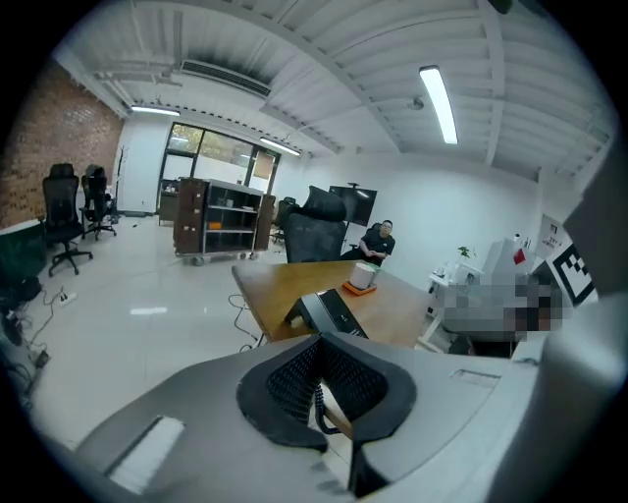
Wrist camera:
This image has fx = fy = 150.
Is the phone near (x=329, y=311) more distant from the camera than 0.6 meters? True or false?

False

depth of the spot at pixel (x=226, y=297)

121.4 centimeters

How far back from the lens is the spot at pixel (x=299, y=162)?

397.4 centimeters

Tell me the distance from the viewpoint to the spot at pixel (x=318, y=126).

247.9 centimeters

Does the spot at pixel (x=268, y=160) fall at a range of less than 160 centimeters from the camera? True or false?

False

